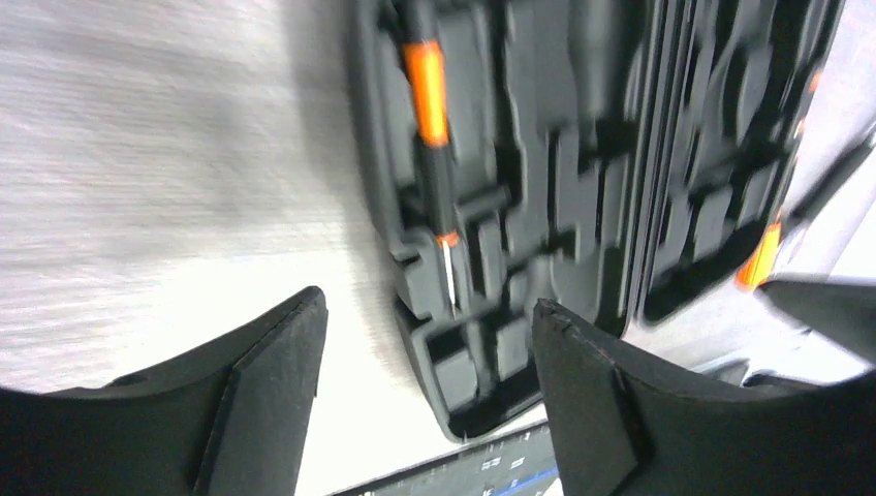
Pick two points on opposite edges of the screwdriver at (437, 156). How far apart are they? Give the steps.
Physical span ≈ 1.3 cm
Opposite edges: (418, 159), (451, 155)
Apparent span = sqrt((451 - 418)^2 + (159 - 155)^2) = 33 px
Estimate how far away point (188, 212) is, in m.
0.16
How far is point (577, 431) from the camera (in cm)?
10.2
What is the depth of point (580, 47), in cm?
19.6
